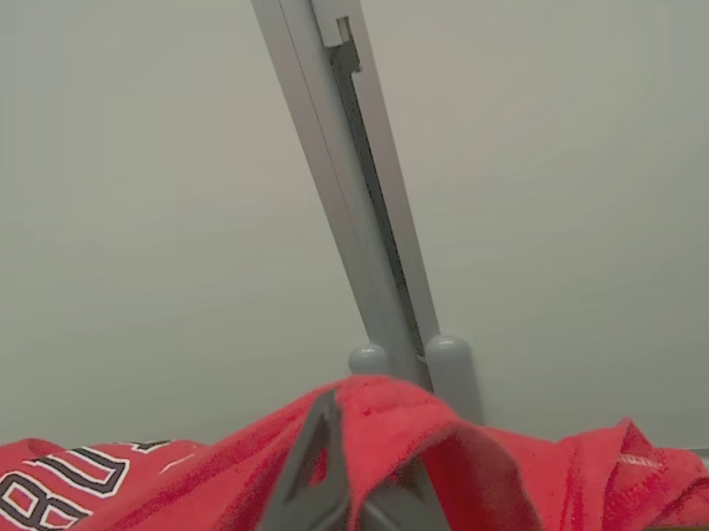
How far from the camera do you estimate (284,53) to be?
46.5 cm

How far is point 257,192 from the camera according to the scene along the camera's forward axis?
1.724ft

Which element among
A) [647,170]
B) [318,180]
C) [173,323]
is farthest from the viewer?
[173,323]

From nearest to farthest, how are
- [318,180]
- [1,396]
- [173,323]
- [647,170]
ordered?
[647,170]
[318,180]
[173,323]
[1,396]

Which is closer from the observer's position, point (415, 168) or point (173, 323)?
point (415, 168)

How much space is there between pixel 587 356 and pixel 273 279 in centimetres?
29.2

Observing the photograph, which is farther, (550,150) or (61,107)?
(61,107)

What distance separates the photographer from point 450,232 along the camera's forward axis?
511 millimetres

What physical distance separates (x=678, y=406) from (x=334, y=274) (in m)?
0.34

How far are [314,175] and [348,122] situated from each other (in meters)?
0.05

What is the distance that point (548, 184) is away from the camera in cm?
47.3

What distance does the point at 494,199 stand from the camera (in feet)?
1.60

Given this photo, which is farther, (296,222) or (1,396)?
(1,396)

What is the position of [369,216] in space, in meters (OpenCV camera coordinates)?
(0.010, -0.040, 0.518)

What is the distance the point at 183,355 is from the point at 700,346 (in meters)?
0.49

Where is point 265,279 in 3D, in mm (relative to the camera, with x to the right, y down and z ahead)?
(-85, 14, 568)

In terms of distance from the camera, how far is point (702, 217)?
18.25 inches

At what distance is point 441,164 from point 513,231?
0.08 m

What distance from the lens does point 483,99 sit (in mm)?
452

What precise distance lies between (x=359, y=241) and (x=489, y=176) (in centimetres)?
12.0

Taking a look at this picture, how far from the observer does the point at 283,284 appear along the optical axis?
56.8 cm

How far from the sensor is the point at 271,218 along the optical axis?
536mm

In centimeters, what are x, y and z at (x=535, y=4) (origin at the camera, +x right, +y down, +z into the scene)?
(11.4, -16.5, 41.7)
